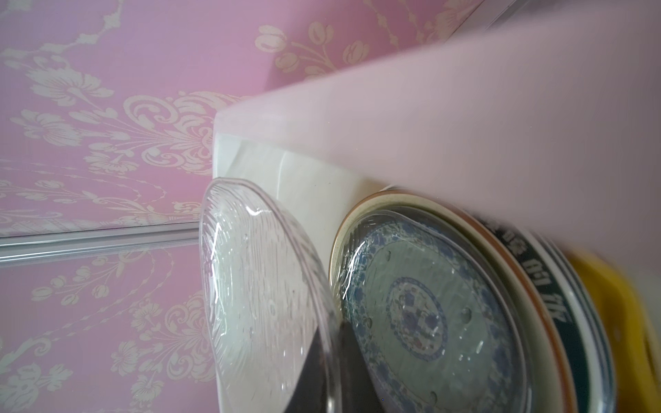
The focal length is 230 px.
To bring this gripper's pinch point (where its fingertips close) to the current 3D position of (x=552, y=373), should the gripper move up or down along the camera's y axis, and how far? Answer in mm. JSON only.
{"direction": "down", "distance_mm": 19}

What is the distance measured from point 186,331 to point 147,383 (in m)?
0.090

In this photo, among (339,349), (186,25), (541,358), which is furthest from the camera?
(186,25)

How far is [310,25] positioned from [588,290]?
22.6 cm

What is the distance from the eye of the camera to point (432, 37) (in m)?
0.212

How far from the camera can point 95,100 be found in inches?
7.79

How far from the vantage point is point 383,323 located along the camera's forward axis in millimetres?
201

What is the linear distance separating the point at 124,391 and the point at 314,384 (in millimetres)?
570

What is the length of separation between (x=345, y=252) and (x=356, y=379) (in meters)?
0.158

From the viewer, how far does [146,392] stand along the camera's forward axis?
42.3 cm

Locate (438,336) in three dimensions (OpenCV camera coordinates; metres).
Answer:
(0.073, 0.087, 0.160)

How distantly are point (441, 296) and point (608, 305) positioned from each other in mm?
75

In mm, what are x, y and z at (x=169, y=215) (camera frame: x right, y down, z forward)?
(-324, 26, 461)

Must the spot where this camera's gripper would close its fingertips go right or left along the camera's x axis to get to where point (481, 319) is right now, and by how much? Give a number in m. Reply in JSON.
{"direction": "right", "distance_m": 0.088}

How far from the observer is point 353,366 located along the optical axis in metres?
0.069

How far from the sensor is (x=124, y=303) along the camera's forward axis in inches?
17.64

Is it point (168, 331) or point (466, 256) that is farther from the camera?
point (168, 331)

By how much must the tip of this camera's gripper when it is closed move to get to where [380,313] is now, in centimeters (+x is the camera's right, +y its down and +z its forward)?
(4.3, 4.1, 11.0)

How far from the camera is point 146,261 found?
1.591 feet

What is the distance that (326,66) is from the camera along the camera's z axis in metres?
0.216

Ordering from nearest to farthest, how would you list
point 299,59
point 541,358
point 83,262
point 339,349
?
point 339,349
point 541,358
point 299,59
point 83,262

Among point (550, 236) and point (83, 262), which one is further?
point (83, 262)

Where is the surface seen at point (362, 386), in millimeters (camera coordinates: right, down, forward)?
(8, 47, 63)

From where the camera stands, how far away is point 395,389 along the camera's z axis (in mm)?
184

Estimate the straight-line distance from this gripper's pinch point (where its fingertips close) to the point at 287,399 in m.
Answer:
0.059

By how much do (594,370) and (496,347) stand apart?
37mm

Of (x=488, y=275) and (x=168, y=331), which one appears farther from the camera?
(x=168, y=331)
